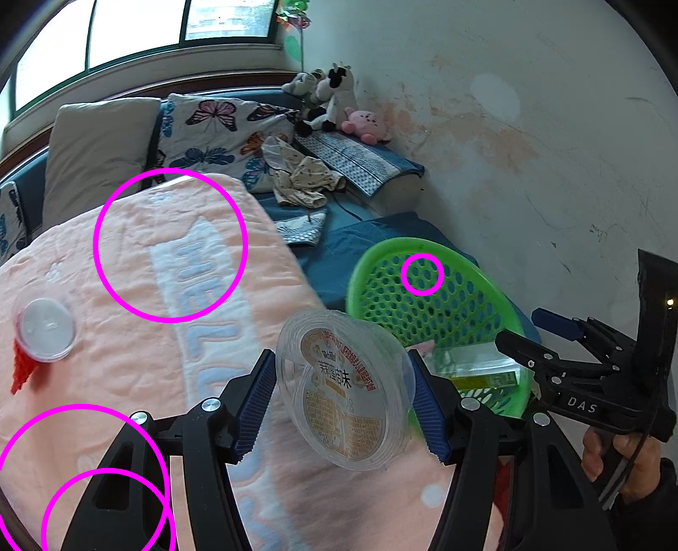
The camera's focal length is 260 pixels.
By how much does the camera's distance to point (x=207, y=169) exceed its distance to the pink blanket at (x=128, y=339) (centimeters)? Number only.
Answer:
63.6
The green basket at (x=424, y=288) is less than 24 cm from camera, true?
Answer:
No
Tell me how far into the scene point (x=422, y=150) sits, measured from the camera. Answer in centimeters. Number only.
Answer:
89.3
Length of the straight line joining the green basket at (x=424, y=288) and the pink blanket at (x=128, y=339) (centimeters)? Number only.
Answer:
40.4
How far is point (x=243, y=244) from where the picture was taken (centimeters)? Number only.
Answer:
29.5
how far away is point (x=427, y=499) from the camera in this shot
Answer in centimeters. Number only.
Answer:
15.2
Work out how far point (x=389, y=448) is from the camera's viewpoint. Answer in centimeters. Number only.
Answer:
10.3
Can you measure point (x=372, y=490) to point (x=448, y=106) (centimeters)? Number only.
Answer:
105.5
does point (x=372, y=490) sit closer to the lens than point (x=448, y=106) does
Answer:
Yes
